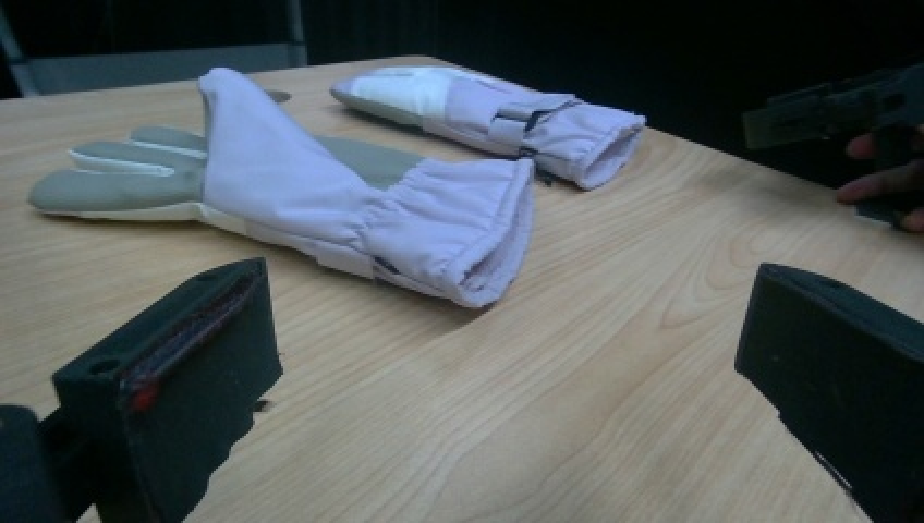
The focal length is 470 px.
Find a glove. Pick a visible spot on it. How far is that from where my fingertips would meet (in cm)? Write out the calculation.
Where the fingertips would meet: at (504, 270), depth ≈ 11.2 cm
Glove: at (508, 120), depth ≈ 31.7 cm
Forward = object depth - fingertip depth = 31.7 - 11.2 = 20.5 cm
Right of the fingertips ≈ 2.1 cm
Down from the fingertips ≈ -9.6 cm
Distance = sqrt(forward^2 + right^2 + down^2) = sqrt(20.5^2 + 2.1^2 + (-9.6)^2) = 22.7 cm
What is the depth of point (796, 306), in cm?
7.8
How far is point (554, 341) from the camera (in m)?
0.189
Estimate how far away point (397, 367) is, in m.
0.171
